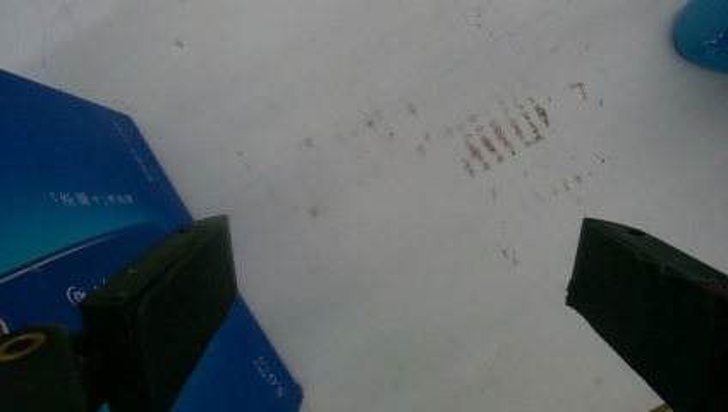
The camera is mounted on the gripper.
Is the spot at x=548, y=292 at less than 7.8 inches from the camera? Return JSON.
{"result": false}
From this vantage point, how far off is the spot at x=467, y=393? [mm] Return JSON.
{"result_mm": 281}
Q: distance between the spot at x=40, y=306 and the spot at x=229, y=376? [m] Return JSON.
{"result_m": 0.109}
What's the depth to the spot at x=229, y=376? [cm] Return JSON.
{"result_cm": 20.9}
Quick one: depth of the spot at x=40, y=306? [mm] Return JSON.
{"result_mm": 127}
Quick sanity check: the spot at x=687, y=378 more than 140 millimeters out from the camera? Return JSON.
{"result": false}
